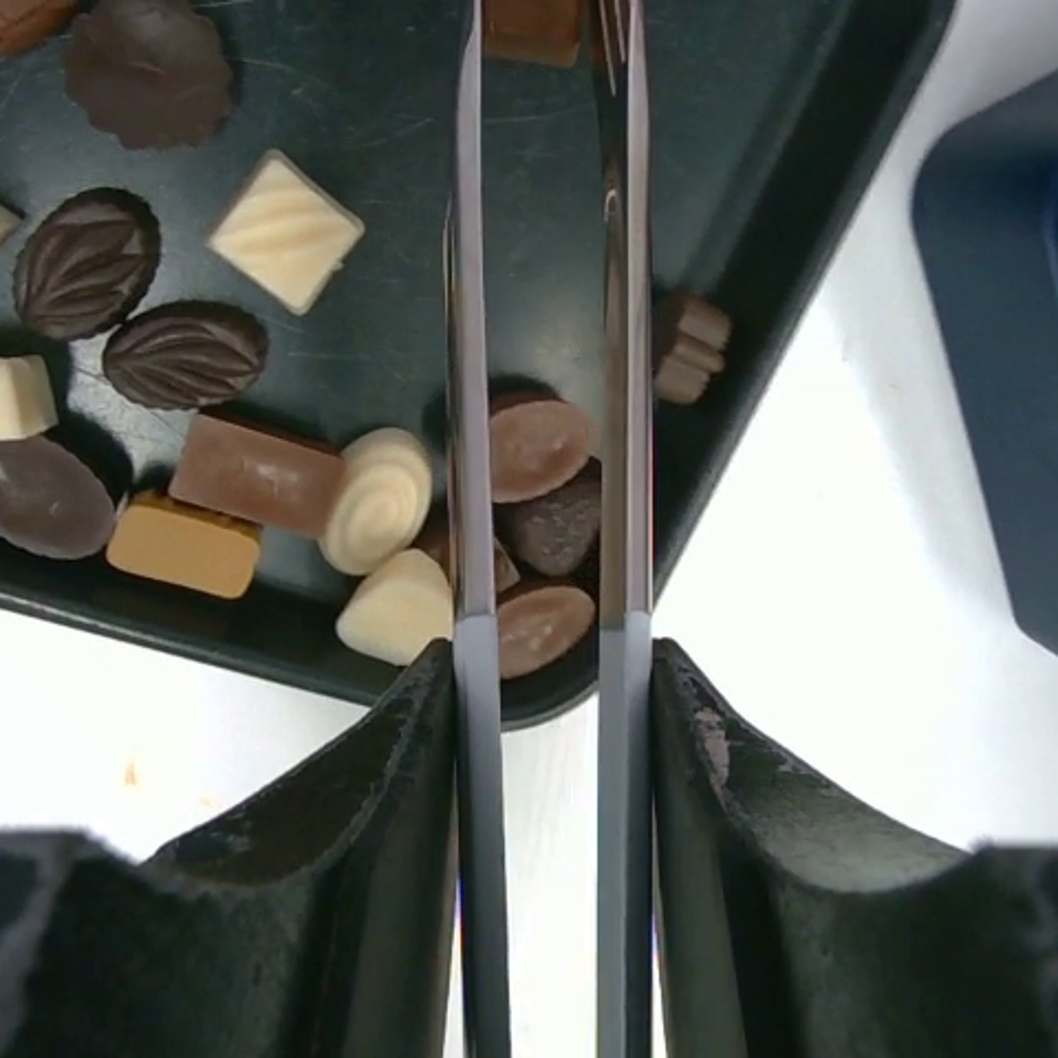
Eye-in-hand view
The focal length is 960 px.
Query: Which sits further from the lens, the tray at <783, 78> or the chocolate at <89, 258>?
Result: the tray
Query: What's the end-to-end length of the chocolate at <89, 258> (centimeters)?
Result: 3.4cm
